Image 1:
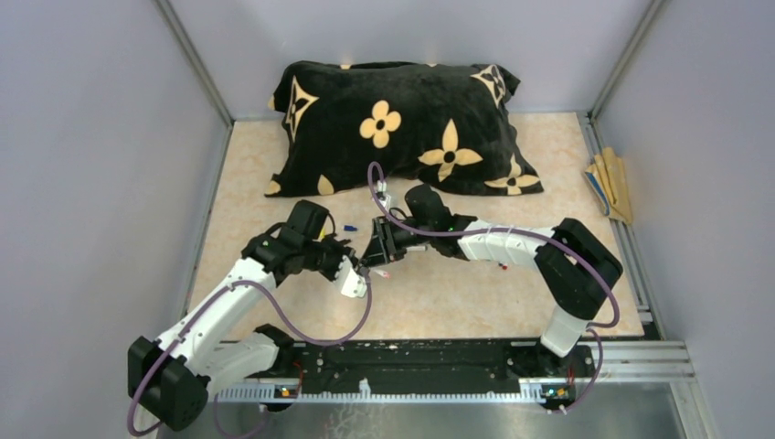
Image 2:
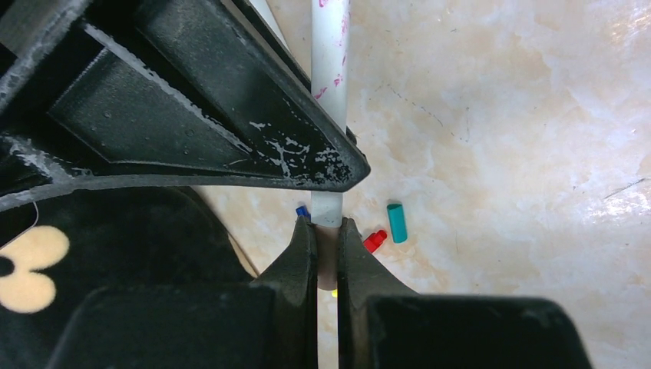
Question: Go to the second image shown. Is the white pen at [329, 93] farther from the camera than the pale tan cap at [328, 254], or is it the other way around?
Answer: the pale tan cap

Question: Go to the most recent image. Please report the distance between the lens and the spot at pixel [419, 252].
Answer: 27.1 cm

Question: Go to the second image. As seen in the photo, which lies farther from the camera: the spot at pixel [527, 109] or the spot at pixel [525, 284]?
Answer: the spot at pixel [525, 284]

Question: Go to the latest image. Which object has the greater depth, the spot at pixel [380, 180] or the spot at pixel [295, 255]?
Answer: the spot at pixel [380, 180]

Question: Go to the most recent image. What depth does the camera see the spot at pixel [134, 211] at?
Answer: 34.6 cm

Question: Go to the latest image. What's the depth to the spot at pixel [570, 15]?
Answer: 17.1 cm

